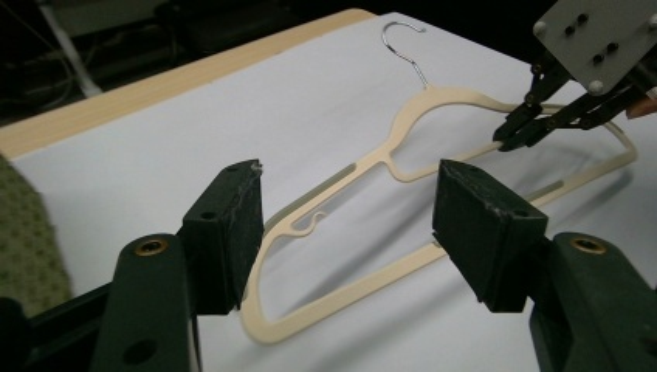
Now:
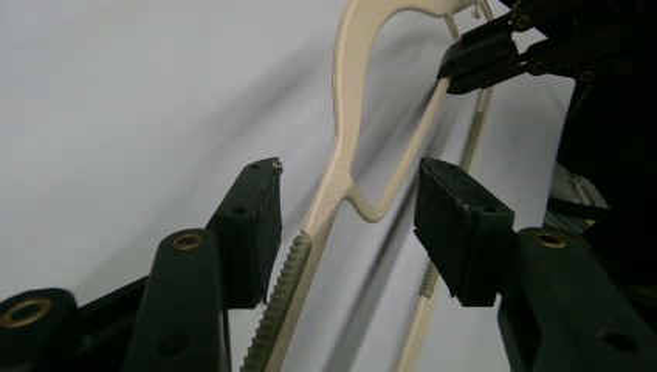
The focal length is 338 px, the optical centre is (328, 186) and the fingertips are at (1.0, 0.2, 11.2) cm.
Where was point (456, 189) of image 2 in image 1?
[483, 193]
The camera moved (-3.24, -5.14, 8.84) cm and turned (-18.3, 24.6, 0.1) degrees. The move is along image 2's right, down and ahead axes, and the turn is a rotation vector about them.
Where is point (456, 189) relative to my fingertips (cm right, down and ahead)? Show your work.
Match in image 1: (483, 193)
Lens distortion: small
Without the rotation = (483, 193) rotated by (18.3, -24.6, -0.1) degrees = (330, 85)
Shift in x = 330 - 456 = -126 px
Pixels from centre = 330 - 328 = 2 px
Depth = (focal length × move right - pixels from centre × move ahead) / shift = (338 × (-3.24) - 2 × 8.84) / (-126) = (-1095.12 - 17.68) / (-126) = -1112.8 / (-126) = 8.8 cm
Right of the camera = (x - centre x) × depth / focal length = (456 - 328) × 8.8 / 338 = 3.3 cm
Down from the camera = (y - centre y) × depth / focal length = (189 - 186) × 8.8 / 338 = 0.1 cm
From the fingertips = (right, down, depth) - fingertips = (3.3, 0.1, 8.8) - (1.0, 0.2, 11.2) = (2.3, -0.1, -2.4) cm
Between the fingers? maybe
